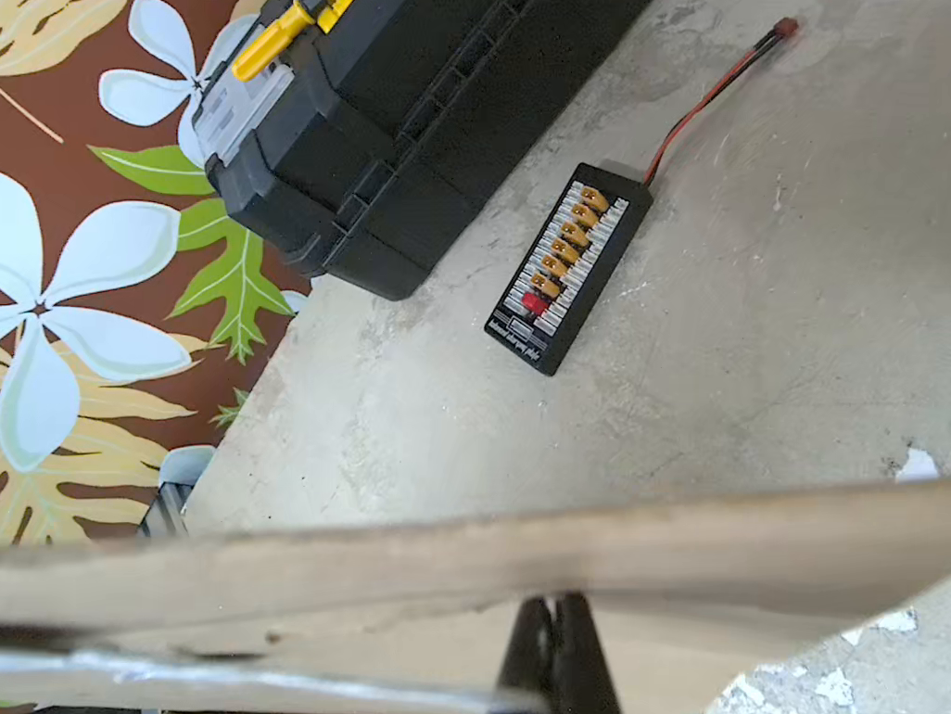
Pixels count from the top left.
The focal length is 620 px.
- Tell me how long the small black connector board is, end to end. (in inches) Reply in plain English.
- Taking its longest dimension, the small black connector board measures about 5.6 in.
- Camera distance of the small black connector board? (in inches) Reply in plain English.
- In this image, the depth of the small black connector board is roughly 17.9 in.
